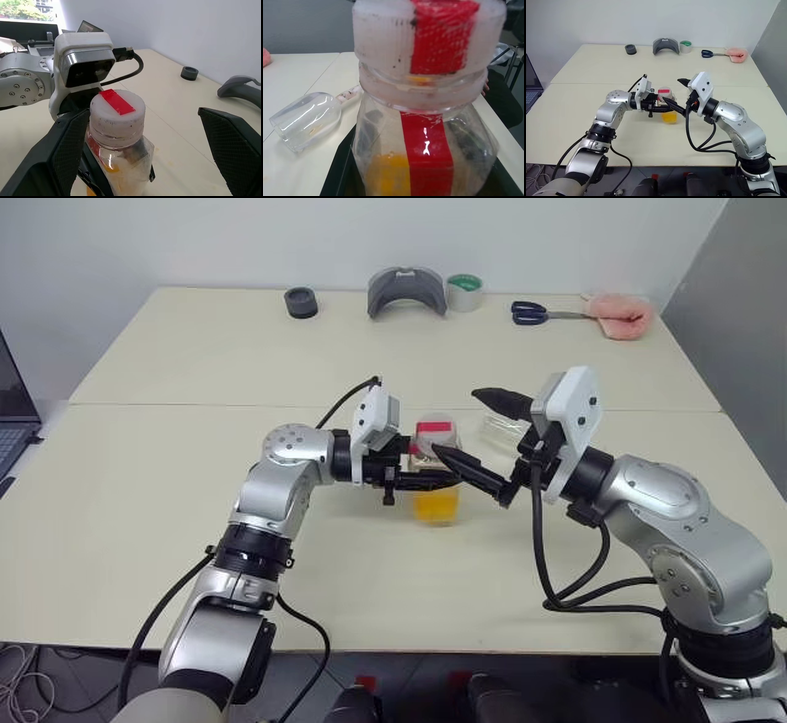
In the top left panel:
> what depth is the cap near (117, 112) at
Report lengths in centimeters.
10.9 cm
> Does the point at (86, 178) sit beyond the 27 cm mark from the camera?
no
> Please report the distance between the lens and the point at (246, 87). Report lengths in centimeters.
50.5 cm
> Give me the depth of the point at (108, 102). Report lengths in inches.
4.8 in
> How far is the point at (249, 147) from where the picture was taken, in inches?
2.4 in
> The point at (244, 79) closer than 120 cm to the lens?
yes
